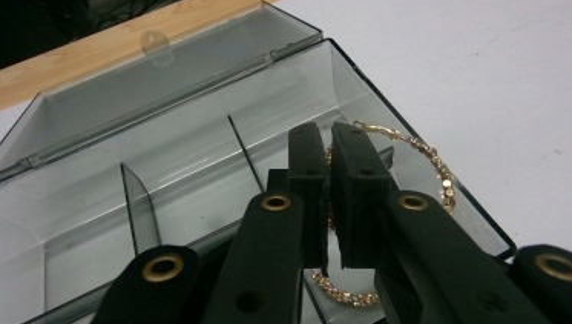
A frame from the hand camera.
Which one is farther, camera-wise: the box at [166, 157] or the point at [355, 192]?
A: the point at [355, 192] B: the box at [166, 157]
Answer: B
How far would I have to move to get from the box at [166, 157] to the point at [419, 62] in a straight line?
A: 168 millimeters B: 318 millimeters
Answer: A
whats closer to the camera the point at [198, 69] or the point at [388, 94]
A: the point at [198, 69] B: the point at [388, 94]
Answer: B
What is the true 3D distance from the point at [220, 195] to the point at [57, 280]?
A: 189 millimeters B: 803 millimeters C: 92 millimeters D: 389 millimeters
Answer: C
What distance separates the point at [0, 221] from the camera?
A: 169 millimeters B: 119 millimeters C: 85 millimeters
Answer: A
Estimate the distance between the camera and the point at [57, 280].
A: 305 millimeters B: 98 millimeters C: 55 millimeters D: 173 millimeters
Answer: D
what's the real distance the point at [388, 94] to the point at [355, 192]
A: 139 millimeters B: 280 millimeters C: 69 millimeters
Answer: A
